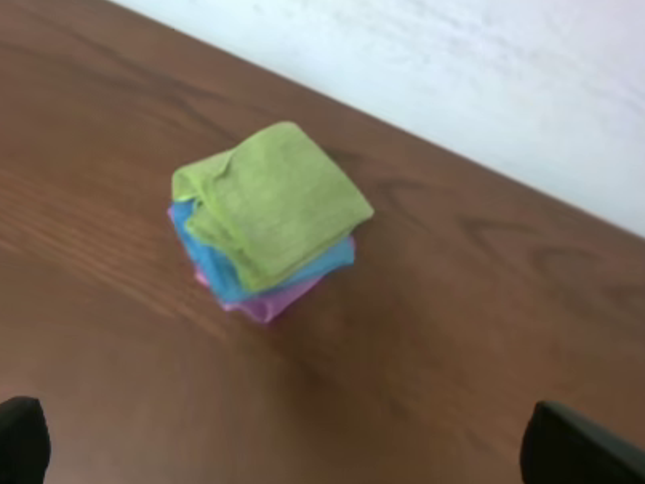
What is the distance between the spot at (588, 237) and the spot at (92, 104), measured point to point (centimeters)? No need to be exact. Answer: about 63 centimeters
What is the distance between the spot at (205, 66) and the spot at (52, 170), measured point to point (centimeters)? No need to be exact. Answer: about 23 centimeters
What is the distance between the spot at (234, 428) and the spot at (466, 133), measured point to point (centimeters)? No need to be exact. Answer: about 47 centimeters
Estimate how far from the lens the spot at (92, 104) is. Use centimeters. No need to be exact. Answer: about 56 centimeters
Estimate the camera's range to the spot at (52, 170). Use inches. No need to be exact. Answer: about 20 inches
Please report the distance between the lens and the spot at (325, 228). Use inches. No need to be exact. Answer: about 19 inches
